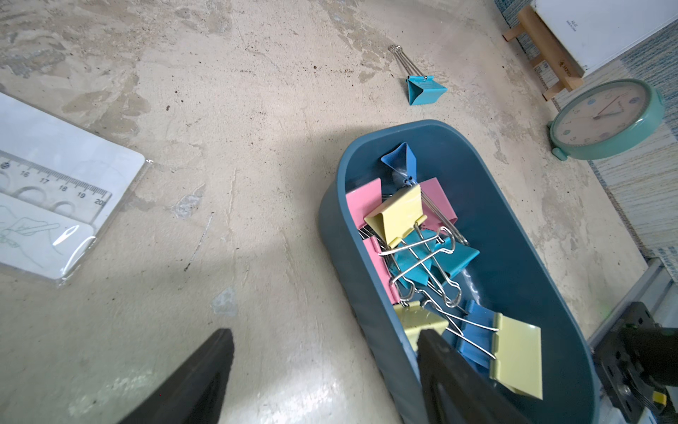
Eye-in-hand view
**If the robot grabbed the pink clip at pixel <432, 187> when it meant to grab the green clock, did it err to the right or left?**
left

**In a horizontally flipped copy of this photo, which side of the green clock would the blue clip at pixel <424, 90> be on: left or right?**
right

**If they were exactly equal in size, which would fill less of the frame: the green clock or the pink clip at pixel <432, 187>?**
the green clock

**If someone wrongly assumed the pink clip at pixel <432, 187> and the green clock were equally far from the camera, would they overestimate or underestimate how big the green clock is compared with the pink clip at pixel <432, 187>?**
underestimate

